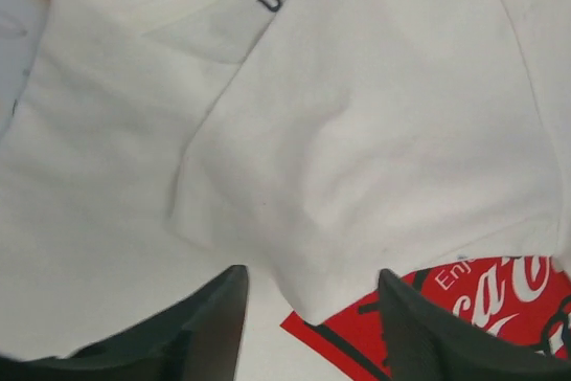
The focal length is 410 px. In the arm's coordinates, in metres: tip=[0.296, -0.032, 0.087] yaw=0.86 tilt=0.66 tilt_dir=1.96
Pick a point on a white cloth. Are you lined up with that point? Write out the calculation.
White cloth: at (403, 130)
Spot straight below the gripper: (265, 223)
Gap right in the picture ≈ 0.075 m
Gap up in the picture ≈ 0.046 m
Picture right, in the arm's axes = (cos(yaw), sin(yaw)) = (cos(0.86), sin(0.86)) = (0.652, 0.758)
Picture up, in the arm's axes = (-sin(yaw), cos(yaw)) = (-0.758, 0.652)
Move = gap right * picture right + gap up * picture up = 0.075 * (0.652, 0.758) + 0.046 * (-0.758, 0.652) = (0.014, 0.087) m
Target = tip + move = (0.296, -0.032) + (0.014, 0.087) = (0.310, 0.055) m
Distance to move = sqrt(0.014^2 + 0.087^2) = 0.088 m
Lined up (within 0.02 m)? 0.088 >= 0.02, so no
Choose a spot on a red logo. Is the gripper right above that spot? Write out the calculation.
Red logo: at (522, 299)
Spot straight below the gripper: (265, 223)
Gap right in the picture ≈ 0.180 m
Gap up in the picture ≈ -0.071 m
Picture right, in the arm's axes = (cos(yaw), sin(yaw)) = (cos(0.86), sin(0.86)) = (0.652, 0.758)
Picture up, in the arm's axes = (-sin(yaw), cos(yaw)) = (-0.758, 0.652)
Move = gap right * picture right + gap up * picture up = 0.180 * (0.652, 0.758) + (-0.071) * (-0.758, 0.652) = (0.171, 0.090) m
Target = tip + move = (0.296, -0.032) + (0.171, 0.090) = (0.467, 0.058) m
Distance to move = sqrt(0.171^2 + 0.090^2) = 0.193 m
Lined up (within 0.02 m)? 0.193 >= 0.02, so no
